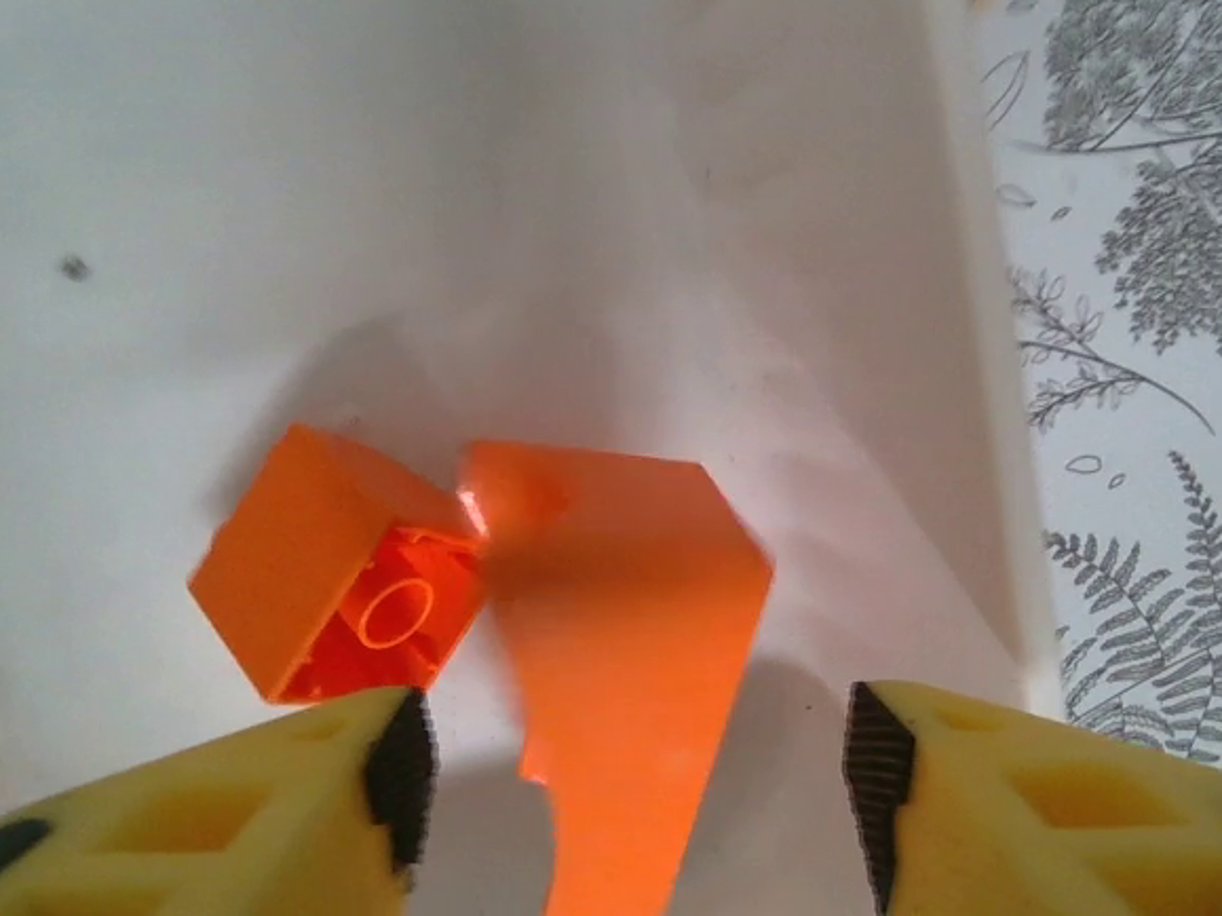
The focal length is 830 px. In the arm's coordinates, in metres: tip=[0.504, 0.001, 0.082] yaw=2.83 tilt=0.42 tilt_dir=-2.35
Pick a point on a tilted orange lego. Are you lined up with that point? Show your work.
Tilted orange lego: at (617, 600)
Where the gripper would land: (621, 681)
Gap right in the picture ≈ -0.001 m
Gap up in the picture ≈ 0.011 m
Picture right, in the arm's axes = (cos(yaw), sin(yaw)) = (cos(2.83), sin(2.83)) = (-0.952, 0.307)
Picture up, in the arm's axes = (-sin(yaw), cos(yaw)) = (-0.307, -0.952)
Move = gap right × picture right + gap up × picture up = -0.001 × (-0.952, 0.307) + 0.011 × (-0.307, -0.952) = (-0.002, -0.011) m
Target = tip + move = (0.504, 0.001) + (-0.002, -0.011) = (0.502, -0.010) m
Length of the move = √((-0.002)² + (-0.011)²) = 0.011 m
Lined up (within 0.02 m)? 0.011 < 0.02, so yes
